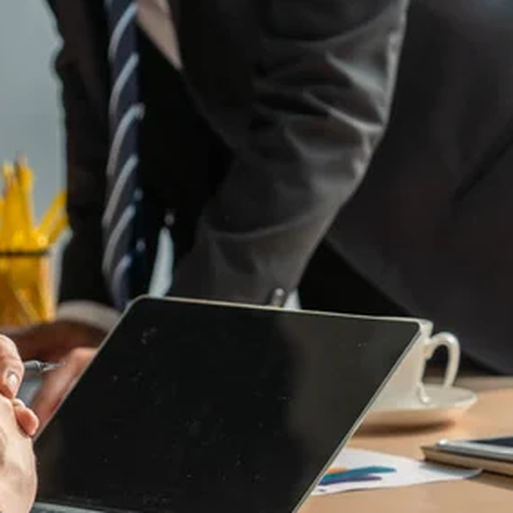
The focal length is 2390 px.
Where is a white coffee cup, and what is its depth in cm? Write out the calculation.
Position in the image: (416, 370)
Endpoints: (387, 408), (450, 334)
Size in pixels = sqrt((450 - 387)^2 + (408 - 334)^2) = 97 px
Physical size ≈ 7.8 cm
Depth = focal length * physical size / size in pixels = 2390 * 7.8 / 97 = 192.2 cm
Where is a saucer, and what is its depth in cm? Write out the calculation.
Position in the image: (425, 412)
Endpoints: (365, 423), (477, 396)
Size in pixels = sqrt((477 - 365)^2 + (423 - 396)^2) = 115 px
Physical size ≈ 9.1 cm
Depth = focal length * physical size / size in pixels = 2390 * 9.1 / 115 = 189.1 cm
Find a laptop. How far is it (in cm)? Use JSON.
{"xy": [200, 432], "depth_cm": 160.4}
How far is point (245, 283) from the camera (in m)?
2.202
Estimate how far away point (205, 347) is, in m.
1.671
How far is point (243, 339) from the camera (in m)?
1.659
